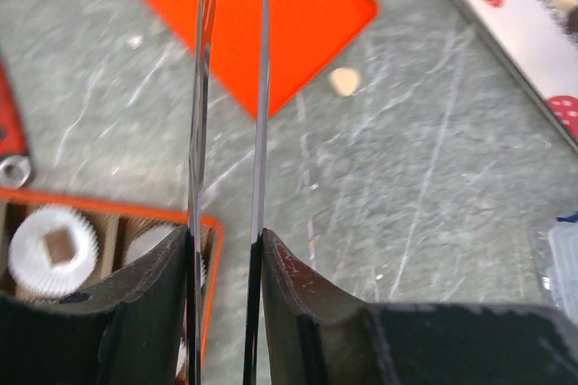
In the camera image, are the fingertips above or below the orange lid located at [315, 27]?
Below
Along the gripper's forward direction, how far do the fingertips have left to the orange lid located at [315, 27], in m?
Around 0.324 m
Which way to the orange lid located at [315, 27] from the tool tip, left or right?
Right
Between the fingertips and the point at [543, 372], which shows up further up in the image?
The fingertips
